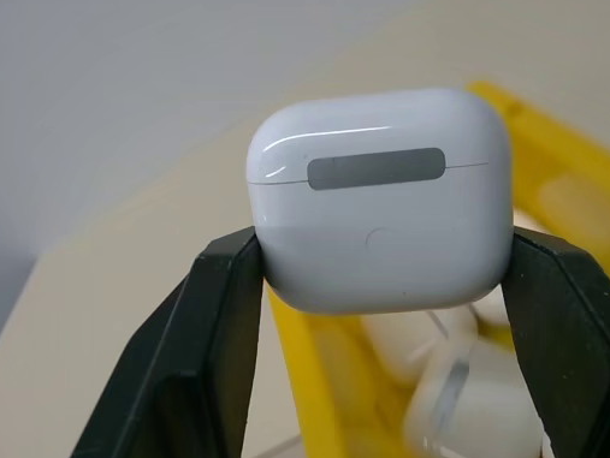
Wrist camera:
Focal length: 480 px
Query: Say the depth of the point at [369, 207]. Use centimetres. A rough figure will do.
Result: 8 centimetres
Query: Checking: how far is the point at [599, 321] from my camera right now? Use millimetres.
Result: 61 millimetres
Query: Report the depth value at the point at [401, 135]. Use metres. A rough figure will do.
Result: 0.08 metres
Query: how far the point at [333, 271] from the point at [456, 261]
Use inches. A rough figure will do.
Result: 1 inch
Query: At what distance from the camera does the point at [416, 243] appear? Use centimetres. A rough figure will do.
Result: 8 centimetres
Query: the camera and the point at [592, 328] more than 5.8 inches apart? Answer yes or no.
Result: no
